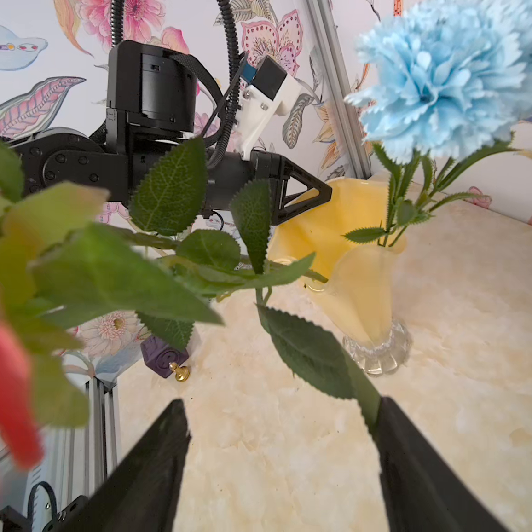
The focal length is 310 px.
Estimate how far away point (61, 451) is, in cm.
55.0
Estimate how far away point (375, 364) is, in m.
0.42
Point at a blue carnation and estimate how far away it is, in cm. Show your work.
Pixel: (454, 89)
Edge pixels: (416, 5), (478, 147)
Apparent size = √((478 − 416)² + (147 − 5)²) = 155 px
Real size ≈ 6.2 cm
Distance from the camera = focal length × real size ÷ apparent size = 310 × 6.2 ÷ 155 = 12.4 cm
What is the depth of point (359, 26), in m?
0.52
